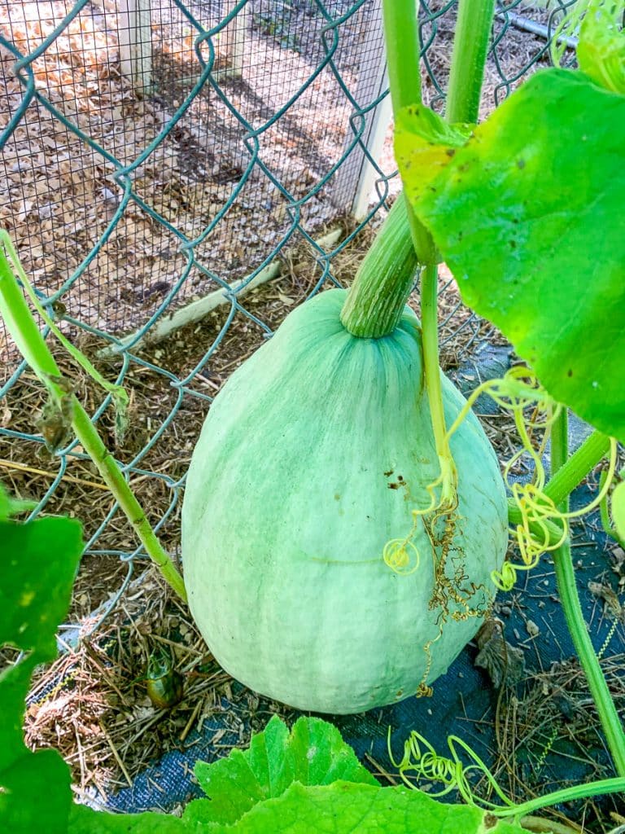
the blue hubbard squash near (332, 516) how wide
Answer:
27.7cm
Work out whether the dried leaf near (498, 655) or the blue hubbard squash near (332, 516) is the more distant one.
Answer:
the dried leaf
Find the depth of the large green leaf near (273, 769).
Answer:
71.3cm
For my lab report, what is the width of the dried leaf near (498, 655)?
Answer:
3.9cm
